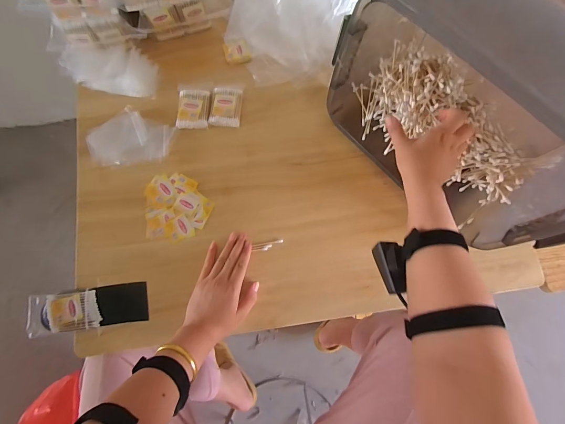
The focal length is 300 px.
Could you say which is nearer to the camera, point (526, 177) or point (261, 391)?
point (526, 177)

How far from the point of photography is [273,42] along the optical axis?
56.3cm

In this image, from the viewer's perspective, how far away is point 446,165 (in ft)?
1.36

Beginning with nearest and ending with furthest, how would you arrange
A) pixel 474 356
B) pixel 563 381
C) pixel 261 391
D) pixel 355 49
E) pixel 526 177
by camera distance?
pixel 474 356
pixel 355 49
pixel 526 177
pixel 261 391
pixel 563 381

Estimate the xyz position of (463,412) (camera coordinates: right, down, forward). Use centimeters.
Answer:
(14.5, 16.1, 24.1)

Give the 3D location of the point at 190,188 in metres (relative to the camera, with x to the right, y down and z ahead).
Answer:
(-0.164, -0.042, 0.535)

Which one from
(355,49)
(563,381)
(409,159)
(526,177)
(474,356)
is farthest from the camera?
(563,381)

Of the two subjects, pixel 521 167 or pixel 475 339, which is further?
pixel 521 167

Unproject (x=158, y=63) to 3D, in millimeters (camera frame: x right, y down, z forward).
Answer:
(-239, -288, 583)

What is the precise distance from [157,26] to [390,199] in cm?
53.9

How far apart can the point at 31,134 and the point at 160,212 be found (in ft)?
2.75

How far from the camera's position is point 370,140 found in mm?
541

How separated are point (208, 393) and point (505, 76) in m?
0.78

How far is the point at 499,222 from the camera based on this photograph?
0.49m

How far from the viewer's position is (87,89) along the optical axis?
0.59m

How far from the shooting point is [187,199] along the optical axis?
20.86 inches

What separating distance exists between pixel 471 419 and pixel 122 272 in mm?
503

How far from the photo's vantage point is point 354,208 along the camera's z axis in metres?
0.54

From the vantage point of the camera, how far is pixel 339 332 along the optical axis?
0.82 m

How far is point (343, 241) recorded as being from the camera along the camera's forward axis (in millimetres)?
530

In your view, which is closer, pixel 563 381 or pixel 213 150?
pixel 213 150

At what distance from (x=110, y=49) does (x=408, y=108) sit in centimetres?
56.5

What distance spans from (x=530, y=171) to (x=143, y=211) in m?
0.66
